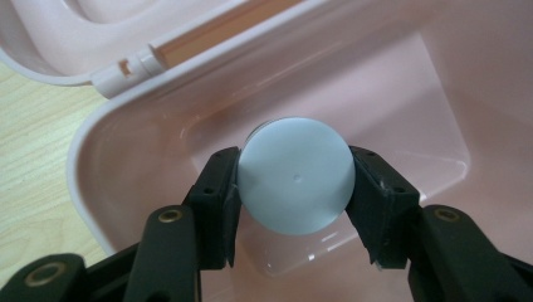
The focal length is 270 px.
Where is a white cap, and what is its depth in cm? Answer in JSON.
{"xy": [297, 167], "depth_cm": 9.1}
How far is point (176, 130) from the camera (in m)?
0.21
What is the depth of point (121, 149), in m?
0.11
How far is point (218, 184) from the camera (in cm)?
7.8
